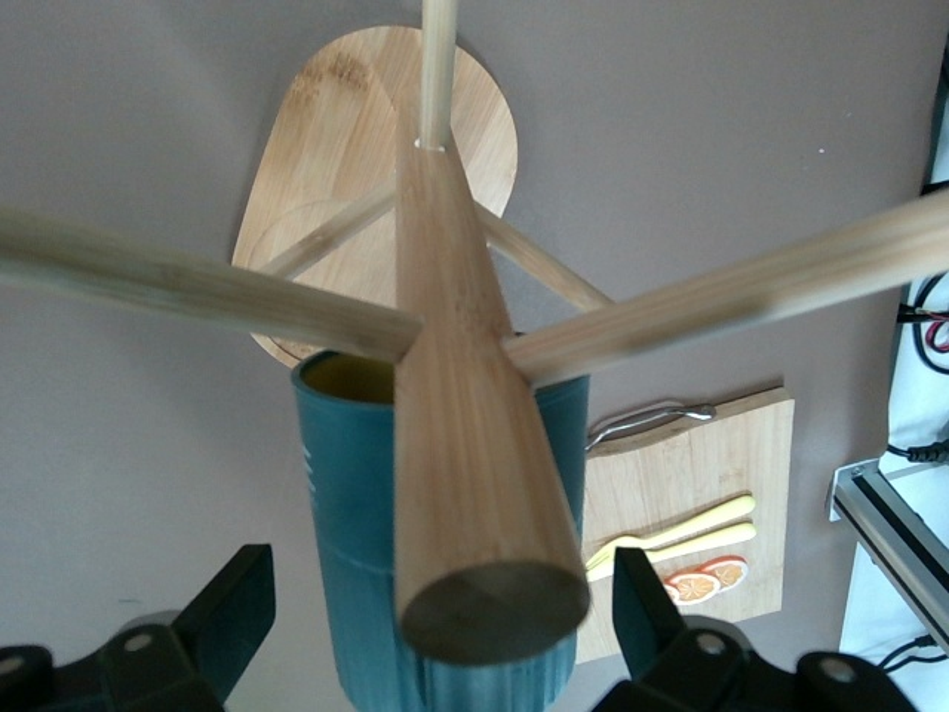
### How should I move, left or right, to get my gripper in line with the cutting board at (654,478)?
Right.

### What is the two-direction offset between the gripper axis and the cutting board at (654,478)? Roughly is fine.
16 centimeters right, 6 centimeters down.

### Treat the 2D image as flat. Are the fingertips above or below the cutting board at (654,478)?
Below.

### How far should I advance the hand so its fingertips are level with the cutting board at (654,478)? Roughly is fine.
About 31 centimeters.

